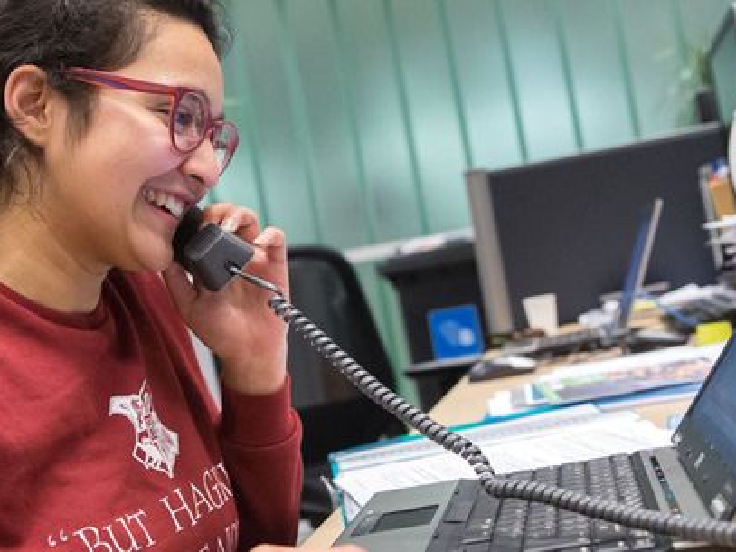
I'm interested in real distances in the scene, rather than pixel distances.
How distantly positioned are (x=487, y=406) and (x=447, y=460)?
51cm

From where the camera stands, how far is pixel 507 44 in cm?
464

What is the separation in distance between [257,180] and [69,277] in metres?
3.96

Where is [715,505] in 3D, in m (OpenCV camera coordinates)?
(0.18, 0.12, 0.69)

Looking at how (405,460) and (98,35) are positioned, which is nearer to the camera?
(98,35)

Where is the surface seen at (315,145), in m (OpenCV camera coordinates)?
(-0.20, -0.48, 4.88)

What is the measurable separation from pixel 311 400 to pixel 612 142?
7.63 ft

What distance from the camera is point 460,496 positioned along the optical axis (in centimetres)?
95

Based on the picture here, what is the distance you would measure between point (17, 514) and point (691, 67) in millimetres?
3937

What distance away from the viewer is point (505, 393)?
5.82 feet

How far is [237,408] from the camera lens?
3.88 ft

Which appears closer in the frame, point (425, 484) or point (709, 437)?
point (709, 437)

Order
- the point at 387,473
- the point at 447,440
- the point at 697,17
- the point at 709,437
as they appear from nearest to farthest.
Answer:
the point at 709,437 < the point at 447,440 < the point at 387,473 < the point at 697,17

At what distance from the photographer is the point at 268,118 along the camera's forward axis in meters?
4.90

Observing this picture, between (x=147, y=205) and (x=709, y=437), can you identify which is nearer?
(x=709, y=437)

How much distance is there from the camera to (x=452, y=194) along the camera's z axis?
476cm

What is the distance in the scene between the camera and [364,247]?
4.85m

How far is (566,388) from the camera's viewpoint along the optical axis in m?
1.61

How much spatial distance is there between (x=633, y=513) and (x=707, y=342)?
1335 mm

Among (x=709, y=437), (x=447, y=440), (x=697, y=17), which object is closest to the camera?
(x=709, y=437)

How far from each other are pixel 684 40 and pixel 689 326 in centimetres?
237

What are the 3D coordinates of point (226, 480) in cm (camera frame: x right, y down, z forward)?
(-12, 17, 109)

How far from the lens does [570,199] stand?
10.2 ft
